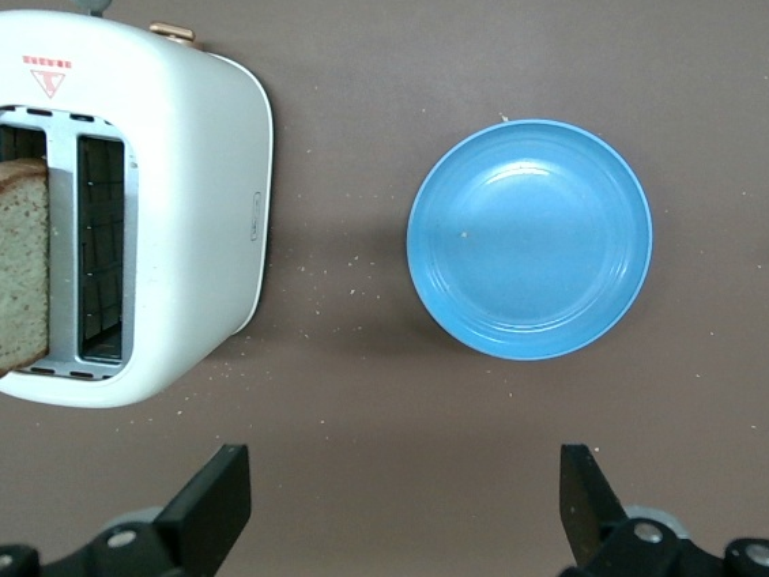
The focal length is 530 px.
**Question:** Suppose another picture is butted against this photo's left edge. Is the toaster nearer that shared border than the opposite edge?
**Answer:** yes

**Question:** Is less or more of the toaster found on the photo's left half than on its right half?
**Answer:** more

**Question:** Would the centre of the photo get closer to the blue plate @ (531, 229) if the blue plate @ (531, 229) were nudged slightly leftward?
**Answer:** yes

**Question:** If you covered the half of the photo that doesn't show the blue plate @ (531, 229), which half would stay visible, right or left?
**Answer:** right

